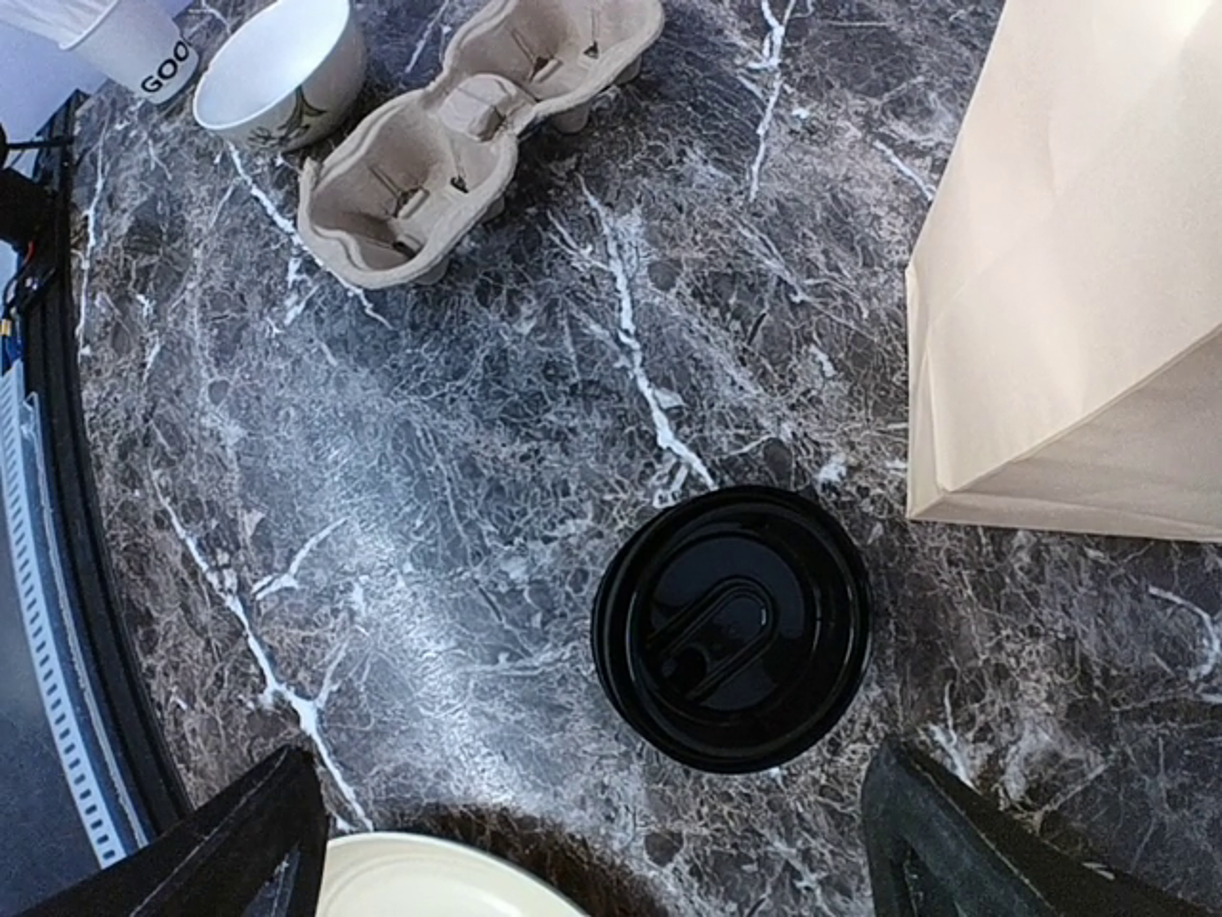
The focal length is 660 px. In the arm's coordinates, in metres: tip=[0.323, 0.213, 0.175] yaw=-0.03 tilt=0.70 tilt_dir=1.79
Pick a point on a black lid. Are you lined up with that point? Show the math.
Black lid: at (732, 610)
Going straight down, the gripper lands at: (661, 703)
Error right in the picture ≈ 0.021 m
Error up in the picture ≈ 0.029 m
Picture right, in the arm's axes = (cos(yaw), sin(yaw)) = (cos(-0.03), sin(-0.03)) = (1.000, -0.030)
Picture up, in the arm's axes = (-sin(yaw), cos(yaw)) = (0.030, 1.000)
Move = error right × picture right + error up × picture up = 0.021 × (1.000, -0.030) + 0.029 × (0.030, 1.000) = (0.022, 0.028) m
Goal = tip + move = (0.323, 0.213) + (0.022, 0.028) = (0.345, 0.241) m
Distance to move = √(0.022² + 0.028²) = 0.036 m
Lined up (within 0.02 m)? 0.036 ≥ 0.02, so no
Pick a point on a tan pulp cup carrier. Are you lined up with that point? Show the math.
Tan pulp cup carrier: at (422, 170)
Going straight down, the gripper lands at: (661, 703)
Error right in the picture ≈ -0.127 m
Error up in the picture ≈ 0.255 m
Picture right, in the arm's axes = (cos(yaw), sin(yaw)) = (cos(-0.03), sin(-0.03)) = (1.000, -0.030)
Picture up, in the arm's axes = (-sin(yaw), cos(yaw)) = (0.030, 1.000)
Move = error right × picture right + error up × picture up = -0.127 × (1.000, -0.030) + 0.255 × (0.030, 1.000) = (-0.119, 0.259) m
Goal = tip + move = (0.323, 0.213) + (-0.119, 0.259) = (0.204, 0.472) m
Distance to move = √((-0.119)² + 0.259²) = 0.285 m
Lined up (within 0.02 m)? 0.285 ≥ 0.02, so no
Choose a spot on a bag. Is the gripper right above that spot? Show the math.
Bag: at (1066, 266)
Going straight down, the gripper lands at: (661, 703)
Error right in the picture ≈ 0.096 m
Error up in the picture ≈ 0.093 m
Picture right, in the arm's axes = (cos(yaw), sin(yaw)) = (cos(-0.03), sin(-0.03)) = (1.000, -0.030)
Picture up, in the arm's axes = (-sin(yaw), cos(yaw)) = (0.030, 1.000)
Move = error right × picture right + error up × picture up = 0.096 × (1.000, -0.030) + 0.093 × (0.030, 1.000) = (0.099, 0.090) m
Goal = tip + move = (0.323, 0.213) + (0.099, 0.090) = (0.422, 0.303) m
Distance to move = √(0.099² + 0.090²) = 0.134 m
Lined up (within 0.02 m)? 0.134 ≥ 0.02, so no
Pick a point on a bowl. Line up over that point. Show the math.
Bowl: at (298, 42)
Going straight down, the gripper lands at: (661, 703)
Error right in the picture ≈ -0.218 m
Error up in the picture ≈ 0.365 m
Picture right, in the arm's axes = (cos(yaw), sin(yaw)) = (cos(-0.03), sin(-0.03)) = (1.000, -0.030)
Picture up, in the arm's axes = (-sin(yaw), cos(yaw)) = (0.030, 1.000)
Move = error right × picture right + error up × picture up = -0.218 × (1.000, -0.030) + 0.365 × (0.030, 1.000) = (-0.207, 0.372) m
Goal = tip + move = (0.323, 0.213) + (-0.207, 0.372) = (0.116, 0.585) m
Distance to move = √((-0.207)² + 0.372²) = 0.426 m
Lined up before moving (within 0.02 m)? 0.426 ≥ 0.02, so no
